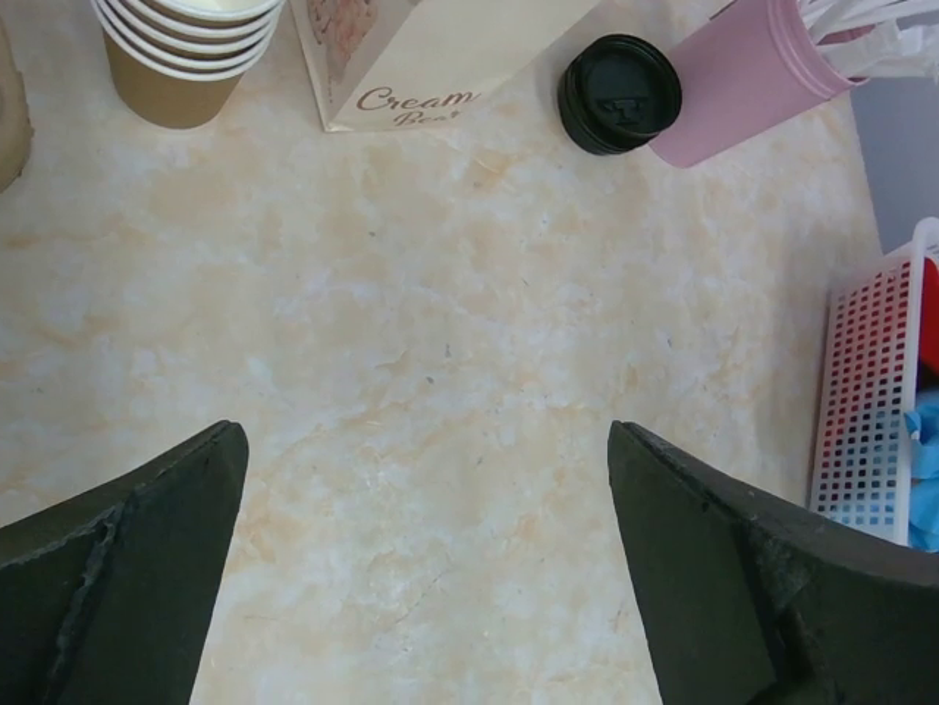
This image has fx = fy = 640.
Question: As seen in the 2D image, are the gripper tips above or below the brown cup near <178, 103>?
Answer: The gripper tips appear below the brown cup near <178, 103> in the 2D image.

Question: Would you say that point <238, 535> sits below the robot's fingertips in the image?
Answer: Yes.

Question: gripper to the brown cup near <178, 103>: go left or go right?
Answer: Left, as far as I can tell.

